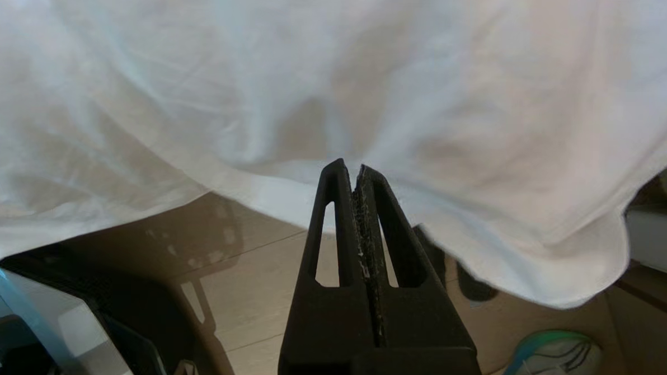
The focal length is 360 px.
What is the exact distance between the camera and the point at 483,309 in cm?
76.2

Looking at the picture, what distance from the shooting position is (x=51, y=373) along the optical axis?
1.809 feet

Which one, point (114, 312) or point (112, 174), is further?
point (114, 312)

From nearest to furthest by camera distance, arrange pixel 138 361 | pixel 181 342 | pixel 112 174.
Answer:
1. pixel 112 174
2. pixel 138 361
3. pixel 181 342

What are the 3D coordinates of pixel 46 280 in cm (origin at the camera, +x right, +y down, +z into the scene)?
(-44.7, 14.4, 54.6)

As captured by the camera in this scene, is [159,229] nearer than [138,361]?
No

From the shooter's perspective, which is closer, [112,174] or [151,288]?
[112,174]

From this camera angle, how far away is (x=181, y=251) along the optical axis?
2.589 ft

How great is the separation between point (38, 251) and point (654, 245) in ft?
3.581

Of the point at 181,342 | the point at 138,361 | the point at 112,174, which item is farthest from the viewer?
the point at 181,342

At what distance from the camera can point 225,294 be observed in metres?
0.797

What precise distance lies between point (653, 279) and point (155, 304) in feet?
3.128

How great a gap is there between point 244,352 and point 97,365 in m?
0.326

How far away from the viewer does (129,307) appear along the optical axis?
61.3 cm

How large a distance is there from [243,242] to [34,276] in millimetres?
357

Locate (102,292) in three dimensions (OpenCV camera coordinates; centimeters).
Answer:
(-38.5, 17.5, 58.7)

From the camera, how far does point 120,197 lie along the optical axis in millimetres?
323

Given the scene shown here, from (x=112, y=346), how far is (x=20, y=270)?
18.2cm

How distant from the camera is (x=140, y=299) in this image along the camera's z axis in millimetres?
664

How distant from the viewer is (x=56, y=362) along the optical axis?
1.802 ft

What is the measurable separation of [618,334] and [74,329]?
1023mm

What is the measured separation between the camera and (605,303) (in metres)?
0.747

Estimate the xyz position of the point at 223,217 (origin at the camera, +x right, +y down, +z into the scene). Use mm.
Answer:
(-238, 65, 772)
